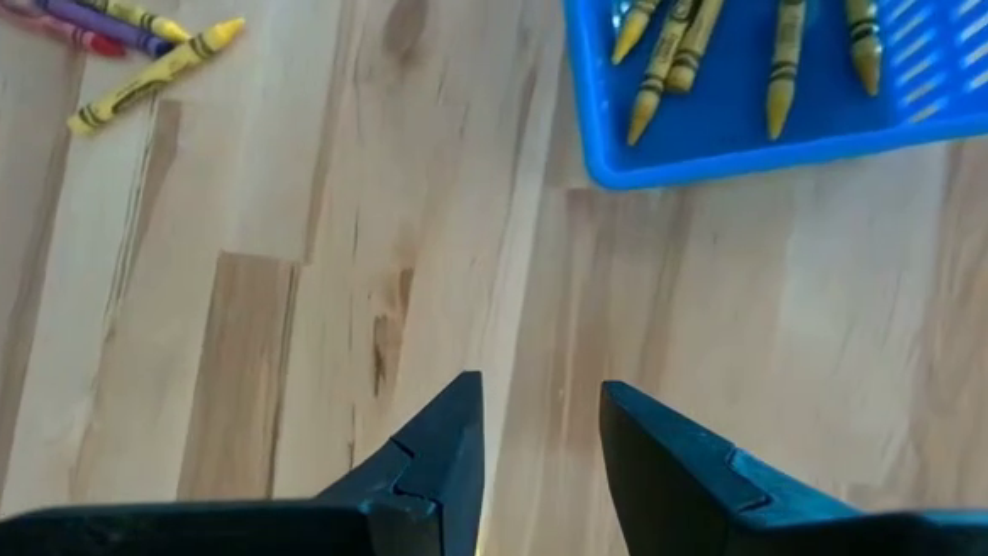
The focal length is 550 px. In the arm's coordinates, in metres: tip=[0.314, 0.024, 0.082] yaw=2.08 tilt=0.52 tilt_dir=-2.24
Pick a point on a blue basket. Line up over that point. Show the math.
Blue basket: pixel (958, 85)
Where the gripper would land: (585, 386)
Gap right in the picture ≈ 0.106 m
Gap up in the picture ≈ 0.085 m
Picture right, in the arm's axes = (cos(yaw), sin(yaw)) = (cos(2.08), sin(2.08)) = (-0.487, 0.873)
Picture up, in the arm's axes = (-sin(yaw), cos(yaw)) = (-0.873, -0.487)
Move = gap right × picture right + gap up × picture up = 0.106 × (-0.487, 0.873) + 0.085 × (-0.873, -0.487) = (-0.126, 0.051) m
Goal = tip + move = (0.314, 0.024) + (-0.126, 0.051) = (0.188, 0.075) m
Distance to move = √((-0.126)² + 0.051²) = 0.136 m
Lined up already (within 0.02 m)? 0.136 ≥ 0.02, so no
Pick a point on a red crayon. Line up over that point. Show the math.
Red crayon: pixel (88, 43)
Where the gripper would land: (585, 386)
Gap right in the picture ≈ -0.221 m
Gap up in the picture ≈ 0.151 m
Picture right, in the arm's axes = (cos(yaw), sin(yaw)) = (cos(2.08), sin(2.08)) = (-0.487, 0.873)
Picture up, in the arm's axes = (-sin(yaw), cos(yaw)) = (-0.873, -0.487)
Move = gap right × picture right + gap up × picture up = -0.221 × (-0.487, 0.873) + 0.151 × (-0.873, -0.487) = (-0.024, -0.266) m
Goal = tip + move = (0.314, 0.024) + (-0.024, -0.266) = (0.290, -0.242) m
Distance to move = √((-0.024)² + (-0.266)²) = 0.267 m
Lined up already (within 0.02 m)? 0.267 ≥ 0.02, so no
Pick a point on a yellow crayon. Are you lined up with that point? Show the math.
Yellow crayon: pixel (209, 43)
Where the gripper would land: (585, 386)
Gap right in the picture ≈ -0.157 m
Gap up in the picture ≈ 0.143 m
Picture right, in the arm's axes = (cos(yaw), sin(yaw)) = (cos(2.08), sin(2.08)) = (-0.487, 0.873)
Picture up, in the arm's axes = (-sin(yaw), cos(yaw)) = (-0.873, -0.487)
Move = gap right × picture right + gap up × picture up = -0.157 × (-0.487, 0.873) + 0.143 × (-0.873, -0.487) = (-0.048, -0.207) m
Goal = tip + move = (0.314, 0.024) + (-0.048, -0.207) = (0.266, -0.183) m
Distance to move = √((-0.048)² + (-0.207)²) = 0.212 m
Lined up (within 0.02 m)? 0.212 ≥ 0.02, so no
